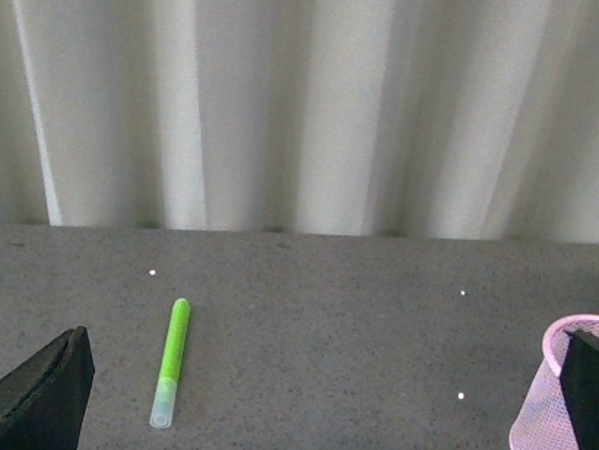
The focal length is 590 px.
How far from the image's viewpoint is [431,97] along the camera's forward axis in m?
0.627

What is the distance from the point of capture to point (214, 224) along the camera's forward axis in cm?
64.5

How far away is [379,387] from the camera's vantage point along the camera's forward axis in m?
0.473

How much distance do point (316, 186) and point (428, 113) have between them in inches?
5.67

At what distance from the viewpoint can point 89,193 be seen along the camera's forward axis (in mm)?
634

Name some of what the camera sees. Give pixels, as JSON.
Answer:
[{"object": "pink cup", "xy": [554, 433]}]

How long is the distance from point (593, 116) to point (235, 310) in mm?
426

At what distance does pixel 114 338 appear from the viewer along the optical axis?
0.499m

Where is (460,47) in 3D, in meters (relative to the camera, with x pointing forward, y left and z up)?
(0.591, -0.161, 0.177)

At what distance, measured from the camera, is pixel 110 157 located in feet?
2.035

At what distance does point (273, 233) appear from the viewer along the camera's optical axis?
67.6 centimetres

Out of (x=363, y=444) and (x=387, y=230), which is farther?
(x=387, y=230)

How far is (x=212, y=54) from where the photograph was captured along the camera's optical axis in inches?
21.14

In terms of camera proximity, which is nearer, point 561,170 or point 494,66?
point 494,66

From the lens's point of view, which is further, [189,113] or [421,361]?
[189,113]

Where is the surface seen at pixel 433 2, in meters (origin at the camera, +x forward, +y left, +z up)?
(0.563, -0.127, 0.212)

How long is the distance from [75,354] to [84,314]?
46.2 cm

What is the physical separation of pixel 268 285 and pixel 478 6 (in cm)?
33.5
